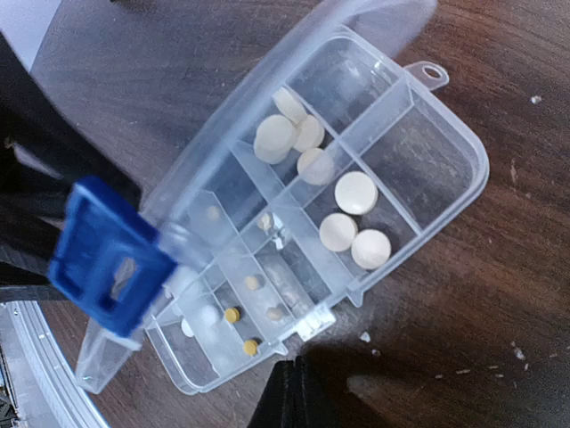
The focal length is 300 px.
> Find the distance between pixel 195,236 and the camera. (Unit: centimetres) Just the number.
10.9
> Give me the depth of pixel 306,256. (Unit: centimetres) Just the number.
9.2
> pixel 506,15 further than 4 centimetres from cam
yes
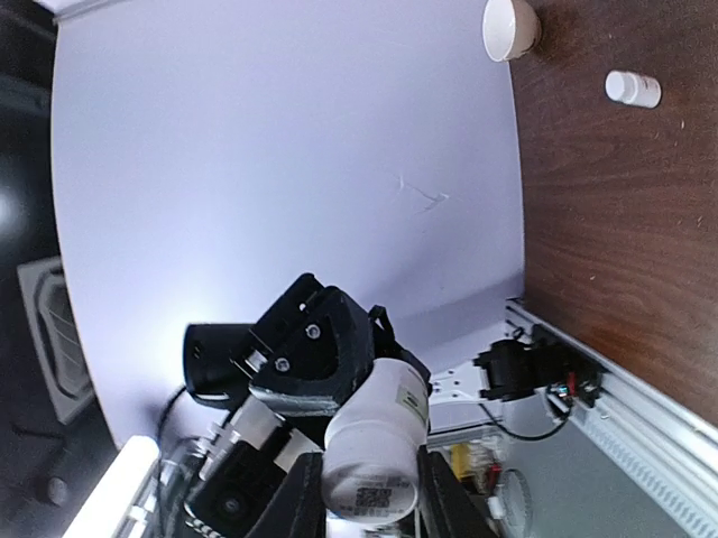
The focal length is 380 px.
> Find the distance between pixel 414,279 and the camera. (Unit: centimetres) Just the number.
70.9
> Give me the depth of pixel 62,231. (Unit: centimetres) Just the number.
62.5
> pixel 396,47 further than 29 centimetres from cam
yes
